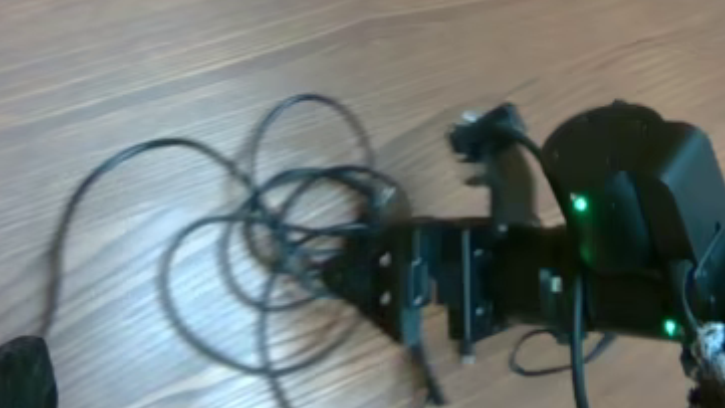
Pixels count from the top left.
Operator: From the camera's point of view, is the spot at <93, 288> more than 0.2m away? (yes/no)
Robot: Yes.
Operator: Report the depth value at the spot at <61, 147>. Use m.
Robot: 0.477m, roughly.
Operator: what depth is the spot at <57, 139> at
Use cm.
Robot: 47.7cm.
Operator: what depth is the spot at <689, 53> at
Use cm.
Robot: The camera is 71.7cm from the spot at <689, 53>.
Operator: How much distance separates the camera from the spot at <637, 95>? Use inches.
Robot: Estimated at 26.6in.
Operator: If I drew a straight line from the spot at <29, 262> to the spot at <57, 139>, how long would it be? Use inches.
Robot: Just about 3.5in.
